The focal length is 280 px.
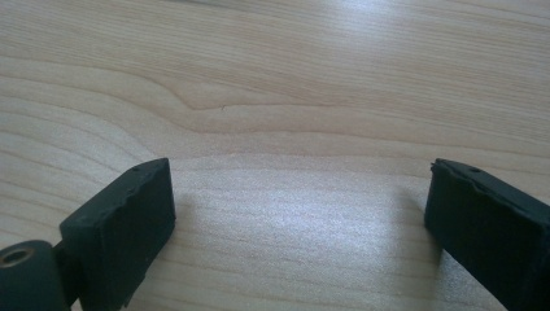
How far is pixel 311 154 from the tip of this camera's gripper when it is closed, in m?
0.009

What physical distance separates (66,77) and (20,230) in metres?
0.071

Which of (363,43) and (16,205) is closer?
(16,205)

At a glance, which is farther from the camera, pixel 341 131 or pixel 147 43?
pixel 147 43

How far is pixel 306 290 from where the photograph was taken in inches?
3.58

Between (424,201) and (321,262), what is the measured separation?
46 mm

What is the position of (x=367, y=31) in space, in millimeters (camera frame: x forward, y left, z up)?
(144, -48, 63)

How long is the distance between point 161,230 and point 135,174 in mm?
17

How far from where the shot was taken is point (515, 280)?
60 mm

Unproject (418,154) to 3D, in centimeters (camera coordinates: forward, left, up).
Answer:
(11.4, -5.8, 0.0)

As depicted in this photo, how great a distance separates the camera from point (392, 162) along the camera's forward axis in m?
0.112

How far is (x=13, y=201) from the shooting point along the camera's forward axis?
0.104 meters

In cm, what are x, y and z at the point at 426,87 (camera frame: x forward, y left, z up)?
(12.9, -7.0, 3.1)

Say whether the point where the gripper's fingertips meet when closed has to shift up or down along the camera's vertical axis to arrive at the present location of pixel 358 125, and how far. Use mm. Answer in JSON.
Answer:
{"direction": "up", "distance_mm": 19}

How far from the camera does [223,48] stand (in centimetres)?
13.9

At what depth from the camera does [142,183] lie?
7.0 centimetres

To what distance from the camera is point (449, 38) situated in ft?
0.468

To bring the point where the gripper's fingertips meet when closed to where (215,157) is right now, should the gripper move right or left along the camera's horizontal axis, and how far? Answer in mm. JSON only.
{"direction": "left", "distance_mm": 32}

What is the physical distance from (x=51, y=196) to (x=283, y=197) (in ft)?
0.285

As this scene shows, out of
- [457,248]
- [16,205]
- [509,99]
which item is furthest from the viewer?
[509,99]

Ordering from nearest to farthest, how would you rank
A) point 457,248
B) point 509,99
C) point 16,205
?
point 457,248, point 16,205, point 509,99

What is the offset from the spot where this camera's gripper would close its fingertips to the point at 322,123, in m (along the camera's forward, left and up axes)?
(0.007, -0.011, 0.020)

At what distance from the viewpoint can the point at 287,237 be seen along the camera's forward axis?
9.9 centimetres

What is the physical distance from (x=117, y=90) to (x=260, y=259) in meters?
0.098

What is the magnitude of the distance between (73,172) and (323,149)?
9.9 cm

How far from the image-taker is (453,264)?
0.095m

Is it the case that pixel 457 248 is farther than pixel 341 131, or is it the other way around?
pixel 341 131
